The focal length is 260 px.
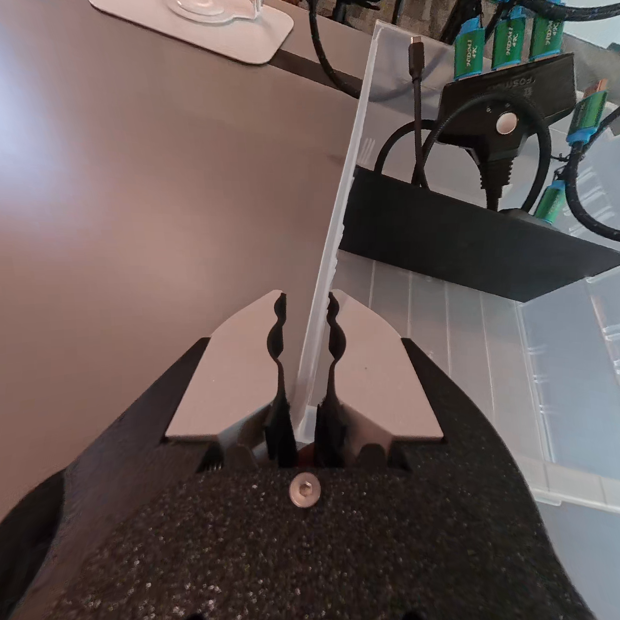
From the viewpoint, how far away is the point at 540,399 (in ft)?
0.68

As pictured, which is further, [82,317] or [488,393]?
[488,393]

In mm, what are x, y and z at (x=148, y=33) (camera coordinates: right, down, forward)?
(-194, -333, 313)

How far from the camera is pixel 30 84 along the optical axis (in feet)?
0.80

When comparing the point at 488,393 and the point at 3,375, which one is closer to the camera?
the point at 3,375

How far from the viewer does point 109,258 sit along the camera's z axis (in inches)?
7.50

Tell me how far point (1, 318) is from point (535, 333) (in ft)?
1.29

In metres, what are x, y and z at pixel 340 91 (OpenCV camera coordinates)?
(0.040, -0.284, 0.339)

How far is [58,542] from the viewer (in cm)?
4.6

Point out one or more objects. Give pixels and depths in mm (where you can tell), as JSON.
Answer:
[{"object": "long black block", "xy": [470, 241], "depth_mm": 193}, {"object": "thin black cable", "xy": [416, 100]}, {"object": "black HDMI switch", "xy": [510, 100], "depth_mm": 195}, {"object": "clear plastic box", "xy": [338, 208]}]

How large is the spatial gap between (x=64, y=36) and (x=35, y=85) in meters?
0.09

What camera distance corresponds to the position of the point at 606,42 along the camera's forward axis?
2919mm

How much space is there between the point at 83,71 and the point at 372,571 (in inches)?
17.09

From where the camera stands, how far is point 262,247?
21.9 centimetres

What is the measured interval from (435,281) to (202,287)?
200 mm

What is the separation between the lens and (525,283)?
22.0 centimetres

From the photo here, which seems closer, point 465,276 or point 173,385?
point 173,385

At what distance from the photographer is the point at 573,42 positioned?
286.6 cm
